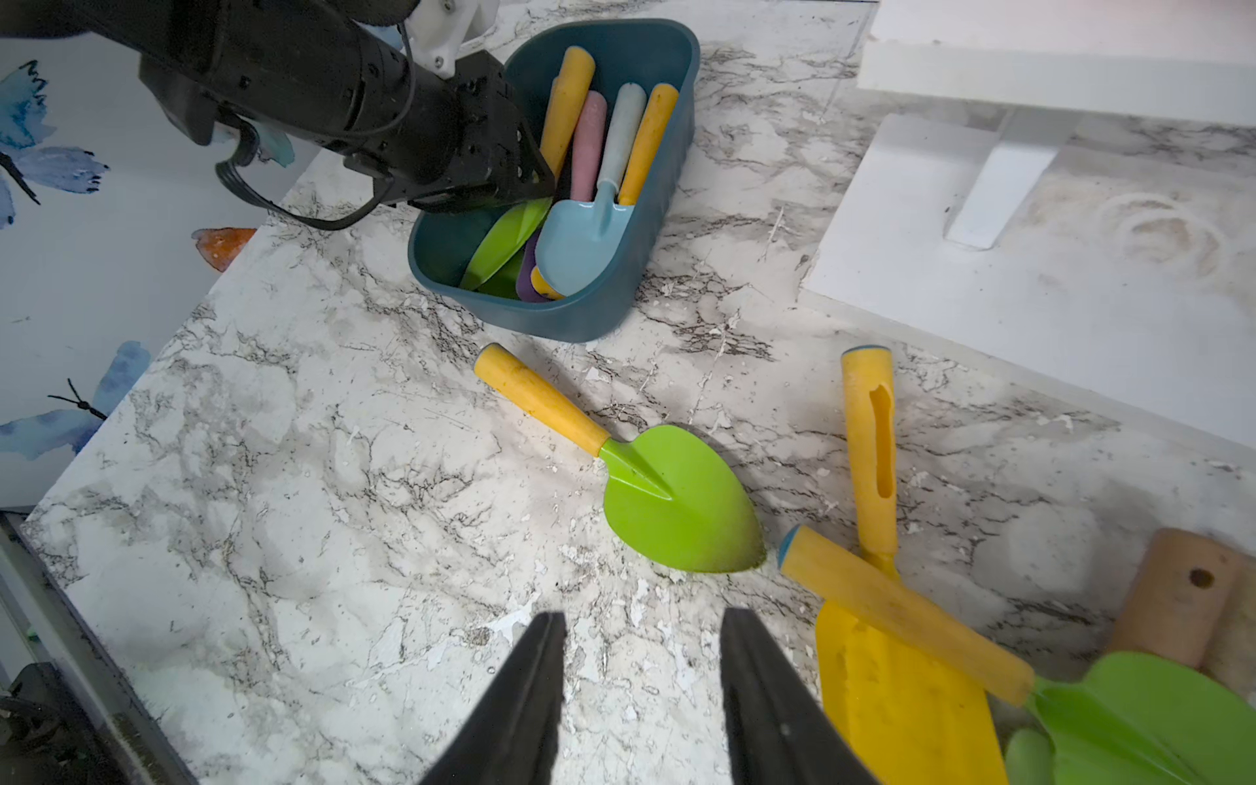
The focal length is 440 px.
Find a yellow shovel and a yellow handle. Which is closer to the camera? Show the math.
Yellow shovel: pixel (909, 712), depth ≈ 19.9 cm
Yellow handle: pixel (499, 366), depth ≈ 28.6 cm
Depths: 19.9 < 28.6
Answer: yellow shovel
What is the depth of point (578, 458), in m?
0.29
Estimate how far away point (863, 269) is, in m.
0.27
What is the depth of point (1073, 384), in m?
0.23
